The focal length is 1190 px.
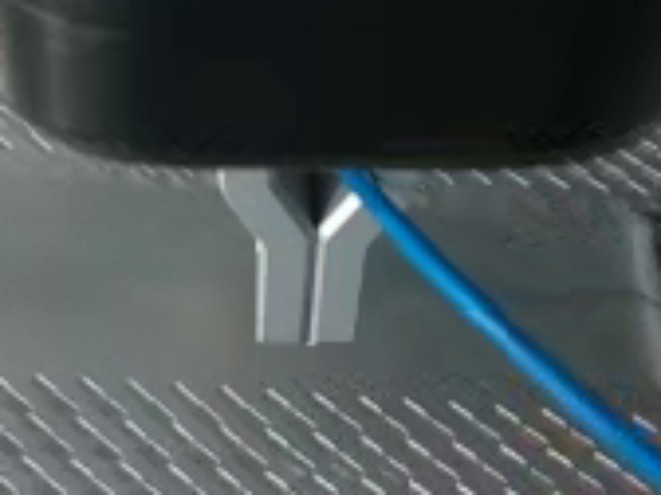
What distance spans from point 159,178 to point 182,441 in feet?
0.480

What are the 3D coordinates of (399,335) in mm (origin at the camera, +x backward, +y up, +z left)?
(-543, -40, -31)

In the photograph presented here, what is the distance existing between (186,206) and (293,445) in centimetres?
13.7

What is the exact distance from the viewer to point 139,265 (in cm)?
54.6

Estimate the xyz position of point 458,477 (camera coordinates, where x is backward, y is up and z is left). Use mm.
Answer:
(-503, -96, -53)

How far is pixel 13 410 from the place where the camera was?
48.9cm

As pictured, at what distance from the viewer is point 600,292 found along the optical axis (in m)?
0.576

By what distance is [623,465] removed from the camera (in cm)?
51.9

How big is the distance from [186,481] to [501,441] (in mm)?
136

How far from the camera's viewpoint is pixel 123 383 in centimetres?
50.5

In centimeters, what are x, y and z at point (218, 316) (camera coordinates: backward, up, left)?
(-53.5, -3.1, 5.0)

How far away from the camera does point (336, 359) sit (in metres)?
0.530

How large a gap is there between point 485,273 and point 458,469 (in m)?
0.108

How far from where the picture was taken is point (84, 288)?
1.750 feet

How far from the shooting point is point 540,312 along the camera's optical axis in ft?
1.851

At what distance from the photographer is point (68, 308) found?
52.5 cm

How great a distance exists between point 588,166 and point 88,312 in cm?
26.9
